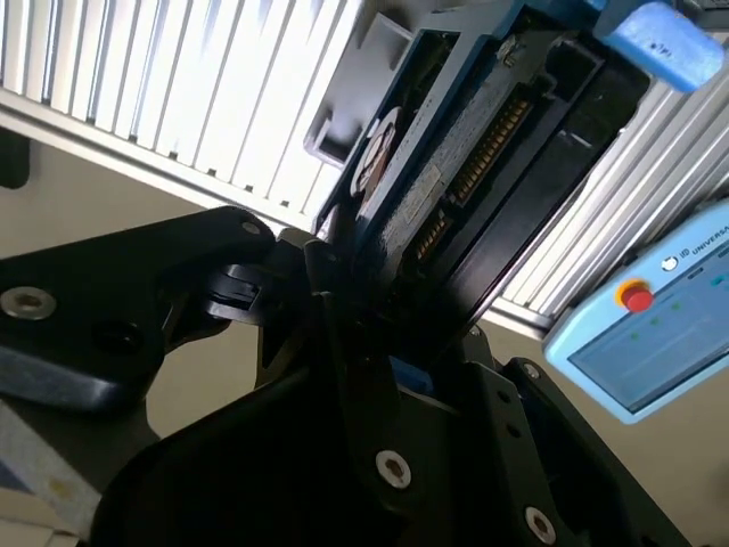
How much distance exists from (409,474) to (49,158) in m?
1.520

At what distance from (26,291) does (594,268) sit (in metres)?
0.563

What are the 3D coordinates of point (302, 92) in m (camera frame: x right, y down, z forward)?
(-0.057, -0.169, 0.427)

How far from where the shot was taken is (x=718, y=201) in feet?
1.515

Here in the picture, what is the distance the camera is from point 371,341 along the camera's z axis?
3.73 inches

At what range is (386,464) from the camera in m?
0.068

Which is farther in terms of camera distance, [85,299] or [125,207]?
[125,207]

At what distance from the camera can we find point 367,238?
5.64 inches

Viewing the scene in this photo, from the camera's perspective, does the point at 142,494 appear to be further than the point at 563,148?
No

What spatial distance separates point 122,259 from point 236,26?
387 mm

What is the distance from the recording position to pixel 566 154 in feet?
0.306

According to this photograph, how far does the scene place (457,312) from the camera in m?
0.110

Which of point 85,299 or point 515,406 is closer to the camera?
point 85,299

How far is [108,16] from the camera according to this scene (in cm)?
39.3

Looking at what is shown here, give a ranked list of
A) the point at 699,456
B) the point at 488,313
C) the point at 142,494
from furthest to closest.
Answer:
the point at 699,456
the point at 488,313
the point at 142,494

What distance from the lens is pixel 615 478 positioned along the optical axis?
91mm

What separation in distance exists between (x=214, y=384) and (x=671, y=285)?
1.630 m

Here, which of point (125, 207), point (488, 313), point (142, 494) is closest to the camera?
point (142, 494)

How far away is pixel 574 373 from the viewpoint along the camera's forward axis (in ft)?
1.840

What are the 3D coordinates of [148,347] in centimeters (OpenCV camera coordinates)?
(-3.4, 1.2, 7.1)

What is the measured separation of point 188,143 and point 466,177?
412mm

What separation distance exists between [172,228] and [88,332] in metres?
0.035

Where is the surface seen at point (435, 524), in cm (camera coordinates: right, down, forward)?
(1.1, 3.9, 6.8)
